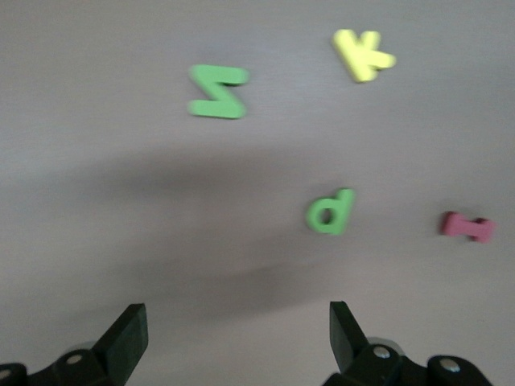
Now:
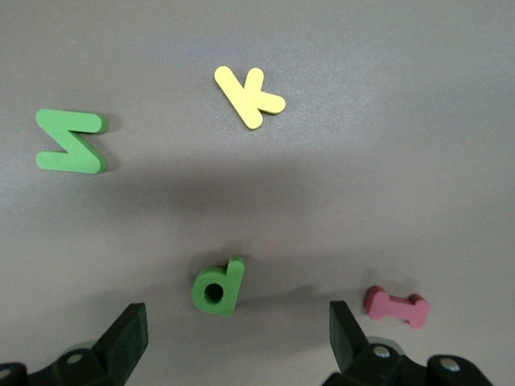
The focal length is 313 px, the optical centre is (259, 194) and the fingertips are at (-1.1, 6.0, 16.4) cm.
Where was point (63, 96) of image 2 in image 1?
[211, 55]
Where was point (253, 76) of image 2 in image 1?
[366, 38]
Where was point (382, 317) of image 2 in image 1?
[454, 234]
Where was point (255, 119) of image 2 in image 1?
[364, 74]
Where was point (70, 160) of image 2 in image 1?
[217, 107]
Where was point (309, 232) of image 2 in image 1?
[402, 167]
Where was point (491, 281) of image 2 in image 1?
out of view
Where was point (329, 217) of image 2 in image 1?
[418, 156]
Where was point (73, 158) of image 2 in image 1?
[220, 105]
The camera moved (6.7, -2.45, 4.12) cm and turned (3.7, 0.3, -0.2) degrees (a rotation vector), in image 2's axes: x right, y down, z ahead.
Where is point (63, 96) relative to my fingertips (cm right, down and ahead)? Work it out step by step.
In image 1: (211, 55)
Lens distortion: small
Without the rotation = (211, 55) rotated by (-3.7, -0.3, 0.2) degrees = (211, 78)
Shift in x = 211 - 63 = 148 px
Pixels from centre = 211 - 259 = -48 px
Depth = (focal length * move right - pixels from centre * move ahead) / shift = (313 * 6.7 - (-48) * 4.12) / 148 = (2097.1 - (-197.76)) / 148 = 2294.86 / 148 = 15.5 cm
Right of the camera = (x - centre x) * depth / focal length = (63 - 259) * 15.5 / 313 = -9.7 cm
Down from the camera = (y - centre y) * depth / focal length = (96 - 194) * 15.5 / 313 = -4.9 cm
Offset = (right, down, depth) - fingertips = (-9.7, -4.9, 15.5) - (-1.1, 6.0, 16.4) = (-8.6, -10.9, -0.9) cm
Would closing now pinch that exact spot? no
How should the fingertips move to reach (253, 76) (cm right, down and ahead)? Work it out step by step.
In image 1: (366, 38)
Lens distortion: small
Without the rotation = (366, 38) rotated by (-3.7, -0.3, 0.2) degrees = (362, 63)
Shift in x = 362 - 253 = 109 px
Pixels from centre = 362 - 259 = 103 px
Depth = (focal length * move right - pixels from centre * move ahead) / shift = (313 * 6.7 - 103 * 4.12) / 109 = (2097.1 - 424.36) / 109 = 1672.74 / 109 = 15.3 cm
Right of the camera = (x - centre x) * depth / focal length = (253 - 259) * 15.3 / 313 = -0.3 cm
Down from the camera = (y - centre y) * depth / focal length = (76 - 194) * 15.3 / 313 = -5.8 cm
Offset = (right, down, depth) - fingertips = (-0.3, -5.8, 15.3) - (-1.1, 6.0, 16.4) = (0.8, -11.8, -1.1) cm
Would closing now pinch that exact spot? no
